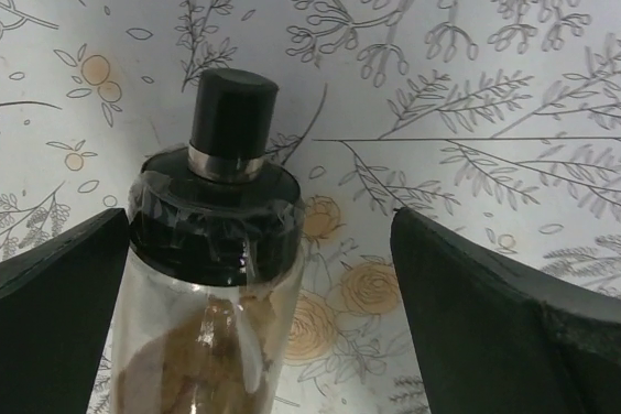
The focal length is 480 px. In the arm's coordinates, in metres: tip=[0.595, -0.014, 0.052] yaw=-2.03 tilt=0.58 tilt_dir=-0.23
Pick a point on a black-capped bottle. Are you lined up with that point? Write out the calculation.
Black-capped bottle: pixel (216, 260)
Going straight down, the gripper lands at: (258, 213)
Error right in the picture ≈ -0.008 m
Error up in the picture ≈ -0.003 m
Picture right, in the arm's axes = (cos(yaw), sin(yaw)) = (cos(-2.03), sin(-2.03)) = (-0.443, -0.896)
Picture up, in the arm's axes = (-sin(yaw), cos(yaw)) = (0.896, -0.443)
Move = error right × picture right + error up × picture up = -0.008 × (-0.443, -0.896) + (-0.003) × (0.896, -0.443) = (0.001, 0.008) m
New position = tip + move = (0.595, -0.014) + (0.001, 0.008) = (0.596, -0.006) m
Distance to move = √(0.001² + 0.008²) = 0.008 m
Lined up (within 0.02 m)? 0.008 < 0.02, so yes
